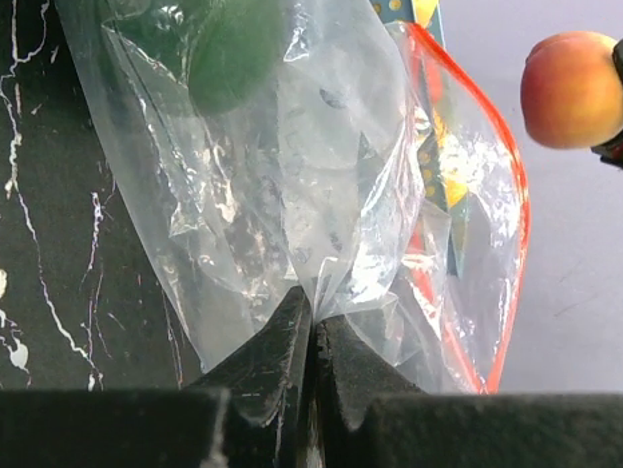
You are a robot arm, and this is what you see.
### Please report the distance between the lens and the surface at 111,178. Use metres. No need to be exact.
I'd estimate 0.19 metres.

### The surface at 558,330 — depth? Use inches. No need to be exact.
The depth is 30 inches.

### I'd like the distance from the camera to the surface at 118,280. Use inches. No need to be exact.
About 7 inches.

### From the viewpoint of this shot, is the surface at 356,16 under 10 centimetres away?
no

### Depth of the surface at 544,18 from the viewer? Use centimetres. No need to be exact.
Approximately 74 centimetres.

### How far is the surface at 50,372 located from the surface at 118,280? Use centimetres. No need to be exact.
Looks like 4 centimetres.

